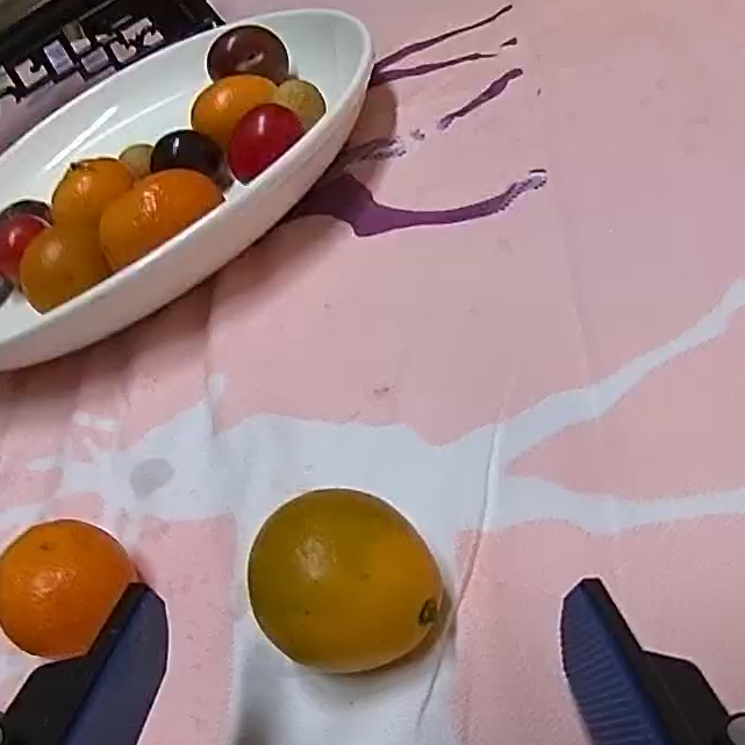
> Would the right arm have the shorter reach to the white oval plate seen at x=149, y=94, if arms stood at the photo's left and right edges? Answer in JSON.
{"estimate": "no"}
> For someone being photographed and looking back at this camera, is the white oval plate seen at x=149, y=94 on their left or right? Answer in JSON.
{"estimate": "right"}
